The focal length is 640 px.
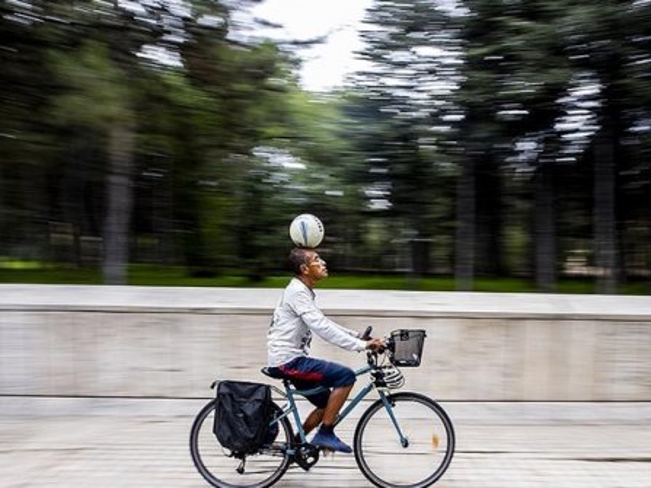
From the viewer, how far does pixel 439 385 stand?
6677 mm

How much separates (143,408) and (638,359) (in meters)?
5.14

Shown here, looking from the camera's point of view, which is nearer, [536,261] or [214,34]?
[214,34]

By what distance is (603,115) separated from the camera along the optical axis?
1913cm

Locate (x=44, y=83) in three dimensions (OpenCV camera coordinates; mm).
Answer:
(-5643, -3215, 12791)

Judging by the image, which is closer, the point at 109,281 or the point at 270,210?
the point at 109,281

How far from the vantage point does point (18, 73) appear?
13.0 metres

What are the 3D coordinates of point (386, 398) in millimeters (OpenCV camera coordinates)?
(425, 1073, 4430)

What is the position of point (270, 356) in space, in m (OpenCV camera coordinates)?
(-0.38, 0.76, 4.32)

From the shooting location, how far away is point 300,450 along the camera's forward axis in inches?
172

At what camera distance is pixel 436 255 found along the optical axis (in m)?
29.3

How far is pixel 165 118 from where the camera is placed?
14.8 meters

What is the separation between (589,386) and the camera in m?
6.70

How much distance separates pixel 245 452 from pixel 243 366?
2417 mm

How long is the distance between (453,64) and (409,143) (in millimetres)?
3083

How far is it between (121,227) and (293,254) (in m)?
13.3

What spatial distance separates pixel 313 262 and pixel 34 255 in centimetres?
3014

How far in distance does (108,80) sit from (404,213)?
45.9 ft

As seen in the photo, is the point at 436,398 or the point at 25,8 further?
the point at 25,8

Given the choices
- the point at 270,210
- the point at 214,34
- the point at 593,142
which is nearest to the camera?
the point at 214,34

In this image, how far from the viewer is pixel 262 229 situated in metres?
23.6

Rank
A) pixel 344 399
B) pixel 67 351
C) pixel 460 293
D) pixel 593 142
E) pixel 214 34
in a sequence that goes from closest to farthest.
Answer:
pixel 344 399 < pixel 67 351 < pixel 460 293 < pixel 214 34 < pixel 593 142

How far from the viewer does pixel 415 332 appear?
4.11 m
